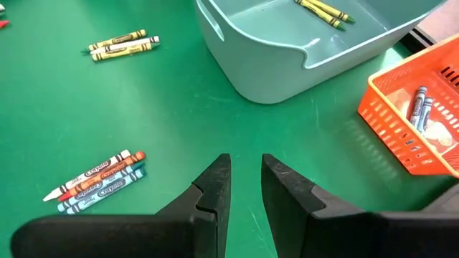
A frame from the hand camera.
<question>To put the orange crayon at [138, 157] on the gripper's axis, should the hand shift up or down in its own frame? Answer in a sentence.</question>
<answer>For pointing at the orange crayon at [138, 157], the required vertical shift in the gripper's own frame is down.</answer>
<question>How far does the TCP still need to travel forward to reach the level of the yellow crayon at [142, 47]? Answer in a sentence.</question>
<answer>That'd be 23.7 cm.</answer>
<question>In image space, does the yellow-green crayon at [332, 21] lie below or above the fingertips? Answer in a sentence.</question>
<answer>In the frame, the yellow-green crayon at [332, 21] is above the fingertips.</answer>
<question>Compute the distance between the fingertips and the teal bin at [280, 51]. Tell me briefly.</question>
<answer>Estimated at 10.1 cm.</answer>
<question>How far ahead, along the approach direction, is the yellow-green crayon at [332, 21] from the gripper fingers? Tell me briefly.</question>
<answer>26.3 cm ahead.</answer>
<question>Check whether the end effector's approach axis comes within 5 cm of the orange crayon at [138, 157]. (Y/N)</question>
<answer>N</answer>
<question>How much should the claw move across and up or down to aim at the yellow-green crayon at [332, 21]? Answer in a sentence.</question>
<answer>Move 13.6 cm right and 8.1 cm up to align with the yellow-green crayon at [332, 21].</answer>
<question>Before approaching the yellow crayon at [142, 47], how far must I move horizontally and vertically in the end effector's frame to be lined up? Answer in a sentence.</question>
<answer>To line the gripper up with the yellow crayon at [142, 47] in its own frame, it should move 12.8 cm left and 4.6 cm up.</answer>
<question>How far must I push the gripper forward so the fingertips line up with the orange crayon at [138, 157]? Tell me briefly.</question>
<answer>Around 12.6 cm forward.</answer>
